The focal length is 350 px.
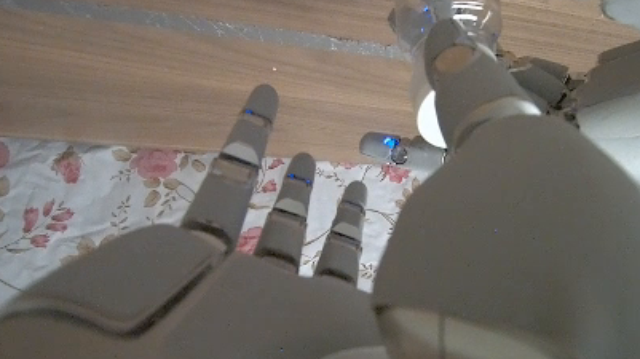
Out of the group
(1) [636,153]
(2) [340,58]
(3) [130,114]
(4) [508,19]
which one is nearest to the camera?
(1) [636,153]

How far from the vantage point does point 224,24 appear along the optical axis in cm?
32.5

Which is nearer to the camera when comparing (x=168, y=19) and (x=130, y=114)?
(x=168, y=19)

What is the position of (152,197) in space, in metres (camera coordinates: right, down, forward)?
(-0.236, 0.025, 0.549)

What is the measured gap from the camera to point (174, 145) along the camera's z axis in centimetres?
54.2

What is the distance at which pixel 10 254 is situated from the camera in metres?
0.50

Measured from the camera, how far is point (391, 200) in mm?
588

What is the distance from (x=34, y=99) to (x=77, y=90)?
61 millimetres

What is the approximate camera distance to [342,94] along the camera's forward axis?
41.3 centimetres

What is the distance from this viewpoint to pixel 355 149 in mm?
539

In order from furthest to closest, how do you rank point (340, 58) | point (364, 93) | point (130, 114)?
1. point (130, 114)
2. point (364, 93)
3. point (340, 58)

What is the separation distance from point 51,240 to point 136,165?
0.13 metres

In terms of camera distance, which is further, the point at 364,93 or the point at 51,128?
the point at 51,128

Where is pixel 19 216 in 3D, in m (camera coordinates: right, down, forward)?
(-0.385, 0.046, 0.518)

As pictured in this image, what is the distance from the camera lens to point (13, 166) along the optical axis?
533 mm

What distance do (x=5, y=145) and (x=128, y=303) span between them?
2.026 feet

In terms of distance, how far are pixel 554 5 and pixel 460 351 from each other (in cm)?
33.6

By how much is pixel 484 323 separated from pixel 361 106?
40.2cm

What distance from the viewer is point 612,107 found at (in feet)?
0.45

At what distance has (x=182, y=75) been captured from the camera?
392 mm

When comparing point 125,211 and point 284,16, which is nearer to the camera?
point 284,16

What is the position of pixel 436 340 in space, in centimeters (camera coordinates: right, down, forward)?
(1.7, 2.1, 4.8)
